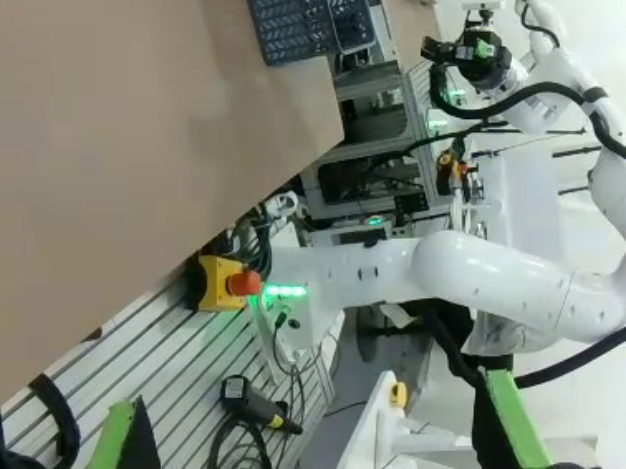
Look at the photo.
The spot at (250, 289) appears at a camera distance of 34.9 in.
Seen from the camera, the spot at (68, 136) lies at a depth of 20.3 in.
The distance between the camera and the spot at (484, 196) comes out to 123.8 in.
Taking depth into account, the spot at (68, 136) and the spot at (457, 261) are 24.1 in apart.
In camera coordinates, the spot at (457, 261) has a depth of 35.8 in.
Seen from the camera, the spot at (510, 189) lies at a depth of 122.1 in.
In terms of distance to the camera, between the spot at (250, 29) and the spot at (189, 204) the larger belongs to the spot at (250, 29).
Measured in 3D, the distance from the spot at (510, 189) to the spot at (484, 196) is 5.9 in.
